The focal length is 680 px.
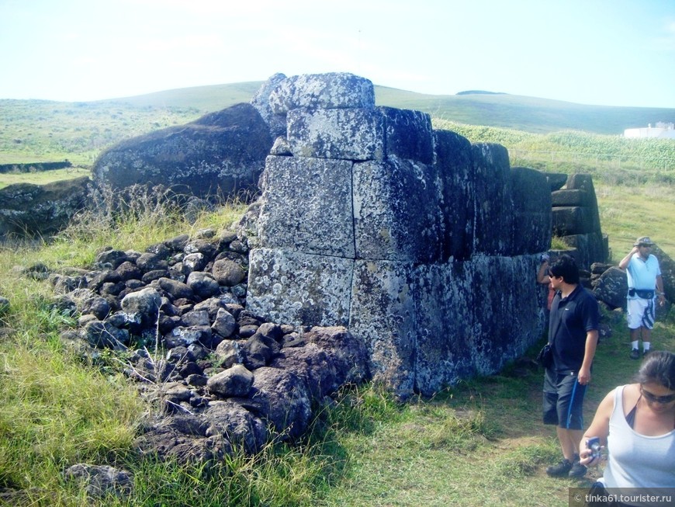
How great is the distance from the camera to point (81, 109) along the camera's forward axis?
54125mm

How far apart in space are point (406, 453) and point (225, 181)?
4907mm

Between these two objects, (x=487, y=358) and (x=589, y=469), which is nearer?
(x=589, y=469)

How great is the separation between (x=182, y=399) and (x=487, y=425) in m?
2.59

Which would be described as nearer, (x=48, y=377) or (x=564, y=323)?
(x=48, y=377)

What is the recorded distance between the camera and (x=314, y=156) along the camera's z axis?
6.21 meters

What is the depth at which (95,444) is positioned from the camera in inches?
151

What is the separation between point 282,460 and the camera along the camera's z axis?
432 cm

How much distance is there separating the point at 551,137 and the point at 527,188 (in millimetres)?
35156

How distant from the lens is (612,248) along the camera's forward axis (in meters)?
16.6

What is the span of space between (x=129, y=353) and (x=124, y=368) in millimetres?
204

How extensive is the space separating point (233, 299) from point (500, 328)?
10.1 ft

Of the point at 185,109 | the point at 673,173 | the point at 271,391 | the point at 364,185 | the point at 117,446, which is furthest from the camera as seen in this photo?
the point at 185,109

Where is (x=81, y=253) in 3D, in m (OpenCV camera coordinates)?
(-2.62, 0.00, 6.93)

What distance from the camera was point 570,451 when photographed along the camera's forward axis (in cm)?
518

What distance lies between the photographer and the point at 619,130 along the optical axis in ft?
240

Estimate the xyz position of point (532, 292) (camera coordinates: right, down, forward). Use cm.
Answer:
(262, 52, 912)

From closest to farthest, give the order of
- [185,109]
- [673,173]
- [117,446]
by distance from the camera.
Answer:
[117,446] < [673,173] < [185,109]

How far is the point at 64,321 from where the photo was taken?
5332 millimetres

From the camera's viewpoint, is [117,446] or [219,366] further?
[219,366]

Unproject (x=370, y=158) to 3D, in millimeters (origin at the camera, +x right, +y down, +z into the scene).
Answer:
(293, -840, 6027)

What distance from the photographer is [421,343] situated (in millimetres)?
6047

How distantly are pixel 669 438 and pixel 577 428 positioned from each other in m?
1.91
